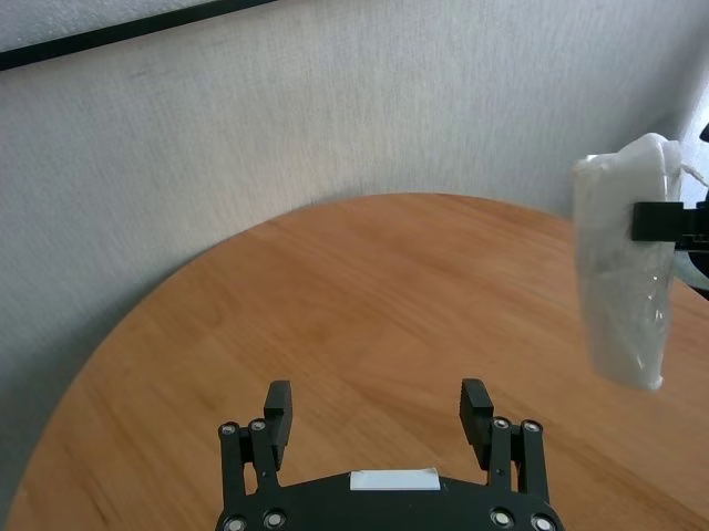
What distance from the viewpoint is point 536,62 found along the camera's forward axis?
0.654m

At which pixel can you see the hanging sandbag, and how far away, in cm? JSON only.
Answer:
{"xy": [627, 278], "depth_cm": 21.7}

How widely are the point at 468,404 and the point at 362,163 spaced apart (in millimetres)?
468

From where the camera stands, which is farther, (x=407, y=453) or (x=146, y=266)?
(x=146, y=266)

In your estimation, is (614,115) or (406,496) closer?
(406,496)

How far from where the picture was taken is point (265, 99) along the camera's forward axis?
0.467 m

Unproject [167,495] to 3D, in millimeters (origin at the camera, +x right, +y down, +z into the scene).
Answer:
(-134, 166, 318)

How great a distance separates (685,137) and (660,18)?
44.4cm

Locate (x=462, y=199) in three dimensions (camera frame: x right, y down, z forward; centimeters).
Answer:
(13.9, -8.7, 53.6)

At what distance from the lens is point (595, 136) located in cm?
85.2

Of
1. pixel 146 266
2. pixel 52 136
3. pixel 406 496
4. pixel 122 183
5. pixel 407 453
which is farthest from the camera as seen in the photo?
pixel 146 266

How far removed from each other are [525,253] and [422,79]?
269mm

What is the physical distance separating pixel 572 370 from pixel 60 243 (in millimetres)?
494

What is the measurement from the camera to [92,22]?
0.338 metres

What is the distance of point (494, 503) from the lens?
0.354 ft

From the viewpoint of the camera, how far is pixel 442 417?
0.336 m

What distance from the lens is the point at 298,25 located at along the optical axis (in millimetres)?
443

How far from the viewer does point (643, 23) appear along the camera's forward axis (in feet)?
2.416
